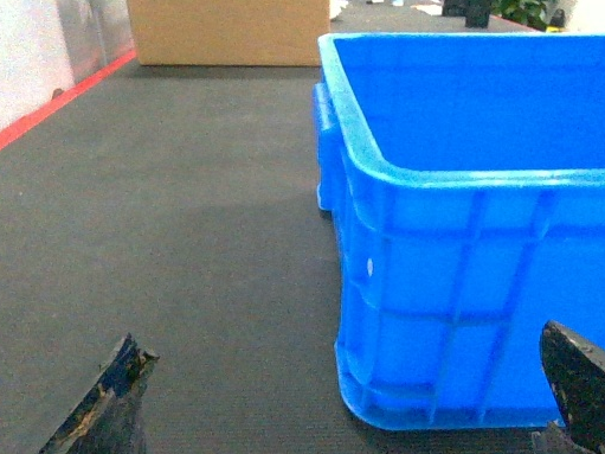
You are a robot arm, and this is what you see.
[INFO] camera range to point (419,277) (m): 0.222
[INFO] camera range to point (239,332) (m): 0.353
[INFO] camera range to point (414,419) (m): 0.274
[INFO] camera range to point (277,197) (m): 0.540
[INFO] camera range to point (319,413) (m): 0.294
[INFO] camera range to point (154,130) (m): 0.748
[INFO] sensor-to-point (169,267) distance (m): 0.422
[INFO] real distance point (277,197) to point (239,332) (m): 0.218
